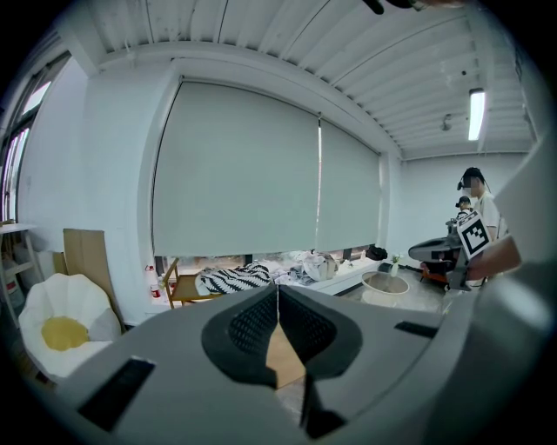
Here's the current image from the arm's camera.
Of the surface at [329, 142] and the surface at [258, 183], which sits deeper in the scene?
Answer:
the surface at [329, 142]
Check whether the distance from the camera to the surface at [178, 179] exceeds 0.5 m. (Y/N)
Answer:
Y
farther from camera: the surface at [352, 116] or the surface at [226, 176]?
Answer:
the surface at [352, 116]
